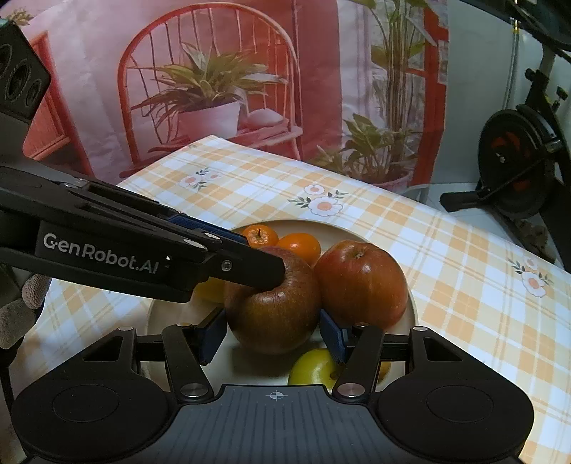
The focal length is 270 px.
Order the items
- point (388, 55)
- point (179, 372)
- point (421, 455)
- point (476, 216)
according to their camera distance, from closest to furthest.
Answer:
point (421, 455) < point (179, 372) < point (388, 55) < point (476, 216)

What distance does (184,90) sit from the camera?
1.572 ft

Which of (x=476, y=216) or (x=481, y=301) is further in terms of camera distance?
(x=476, y=216)

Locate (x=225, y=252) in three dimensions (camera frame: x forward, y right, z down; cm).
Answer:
(10.8, -2.0, 0.1)

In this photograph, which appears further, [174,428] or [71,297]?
[71,297]

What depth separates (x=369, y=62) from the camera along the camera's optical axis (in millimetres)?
520

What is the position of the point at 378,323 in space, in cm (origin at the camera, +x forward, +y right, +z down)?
(15.1, 6.5, 4.6)

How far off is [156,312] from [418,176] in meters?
0.894

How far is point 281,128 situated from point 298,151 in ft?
0.279

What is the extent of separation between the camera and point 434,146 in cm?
71.6

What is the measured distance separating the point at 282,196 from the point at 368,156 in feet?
1.657

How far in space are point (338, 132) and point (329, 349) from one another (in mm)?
652

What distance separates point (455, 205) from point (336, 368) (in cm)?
121.2

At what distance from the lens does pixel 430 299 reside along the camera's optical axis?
0.196m

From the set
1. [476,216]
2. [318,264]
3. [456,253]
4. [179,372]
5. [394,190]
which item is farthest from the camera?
[476,216]

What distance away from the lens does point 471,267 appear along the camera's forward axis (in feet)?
0.694

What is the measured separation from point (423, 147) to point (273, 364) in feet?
2.736

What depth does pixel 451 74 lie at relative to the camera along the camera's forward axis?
0.813m

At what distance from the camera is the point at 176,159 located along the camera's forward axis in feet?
1.529

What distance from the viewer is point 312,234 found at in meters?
0.239

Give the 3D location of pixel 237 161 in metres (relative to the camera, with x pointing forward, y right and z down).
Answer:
(0.421, -0.060, -0.146)

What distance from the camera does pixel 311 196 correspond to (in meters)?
0.322

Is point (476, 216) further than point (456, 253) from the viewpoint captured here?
Yes
